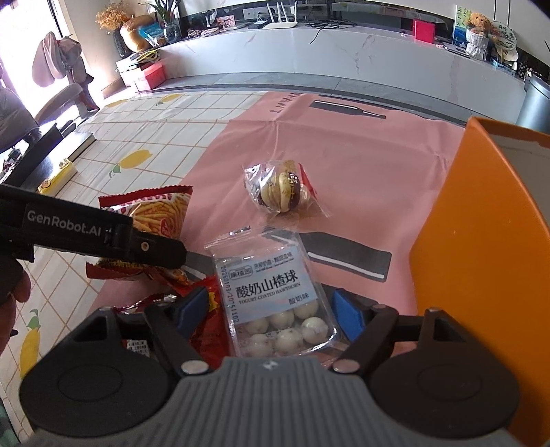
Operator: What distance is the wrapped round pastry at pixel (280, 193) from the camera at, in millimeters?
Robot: It's about 190 millimeters away.
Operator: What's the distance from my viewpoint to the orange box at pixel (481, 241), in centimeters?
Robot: It's roughly 8.1 centimeters from the lens.
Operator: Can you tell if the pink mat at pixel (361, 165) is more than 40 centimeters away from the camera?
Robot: No
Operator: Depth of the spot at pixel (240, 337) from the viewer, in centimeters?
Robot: Looks like 12.6 centimeters.
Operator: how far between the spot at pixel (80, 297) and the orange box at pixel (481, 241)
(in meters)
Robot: roughly 0.290 meters
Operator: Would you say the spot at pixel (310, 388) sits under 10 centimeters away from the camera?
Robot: Yes
